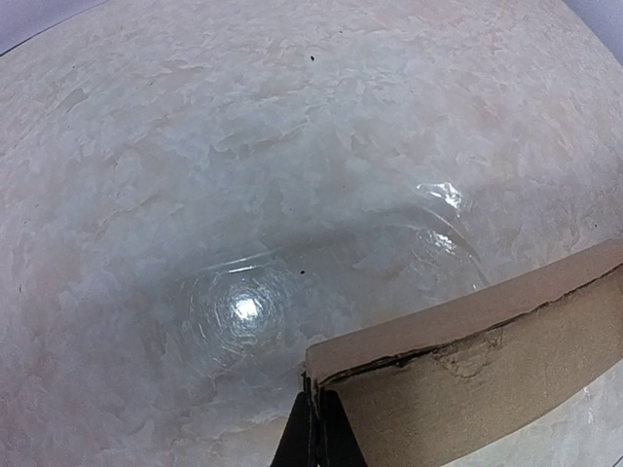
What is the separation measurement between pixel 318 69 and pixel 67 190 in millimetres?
243

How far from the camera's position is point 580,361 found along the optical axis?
0.115m

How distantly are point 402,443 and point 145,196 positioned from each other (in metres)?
0.230

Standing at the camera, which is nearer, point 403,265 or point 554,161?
point 403,265

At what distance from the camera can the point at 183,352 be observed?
0.201 m

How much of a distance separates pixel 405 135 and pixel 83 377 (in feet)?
1.003

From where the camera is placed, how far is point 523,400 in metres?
0.109

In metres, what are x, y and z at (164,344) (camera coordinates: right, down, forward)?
(-0.097, 0.072, 0.202)

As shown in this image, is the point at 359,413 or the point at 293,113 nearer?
the point at 359,413

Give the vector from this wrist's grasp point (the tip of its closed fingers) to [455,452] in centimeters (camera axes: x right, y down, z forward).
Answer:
(5.3, 3.2, 1.0)

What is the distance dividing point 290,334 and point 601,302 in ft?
0.581

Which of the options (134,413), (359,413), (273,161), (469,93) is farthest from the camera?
(469,93)

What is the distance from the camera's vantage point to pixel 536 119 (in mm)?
285

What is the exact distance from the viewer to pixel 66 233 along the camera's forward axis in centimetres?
22.3

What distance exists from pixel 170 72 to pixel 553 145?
0.378m

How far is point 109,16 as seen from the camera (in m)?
0.318

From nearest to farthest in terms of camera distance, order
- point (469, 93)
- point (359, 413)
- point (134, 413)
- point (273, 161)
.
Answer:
point (359, 413)
point (134, 413)
point (273, 161)
point (469, 93)

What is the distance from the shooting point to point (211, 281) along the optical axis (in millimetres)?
218

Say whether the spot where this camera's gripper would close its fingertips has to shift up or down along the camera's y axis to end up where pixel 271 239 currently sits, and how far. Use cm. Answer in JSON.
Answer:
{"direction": "up", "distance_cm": 4.7}

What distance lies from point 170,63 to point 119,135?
90mm

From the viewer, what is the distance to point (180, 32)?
0.990ft

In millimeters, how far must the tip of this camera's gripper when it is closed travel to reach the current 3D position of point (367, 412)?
22

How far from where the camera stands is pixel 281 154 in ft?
0.829

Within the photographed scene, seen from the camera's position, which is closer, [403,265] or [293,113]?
[403,265]

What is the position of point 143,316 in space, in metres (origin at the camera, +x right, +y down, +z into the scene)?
(-0.113, 0.055, 0.207)

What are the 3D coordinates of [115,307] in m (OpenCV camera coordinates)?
(-0.136, 0.051, 0.208)

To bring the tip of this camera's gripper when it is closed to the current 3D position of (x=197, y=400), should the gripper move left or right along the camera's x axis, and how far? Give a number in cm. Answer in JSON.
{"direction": "left", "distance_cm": 7.4}
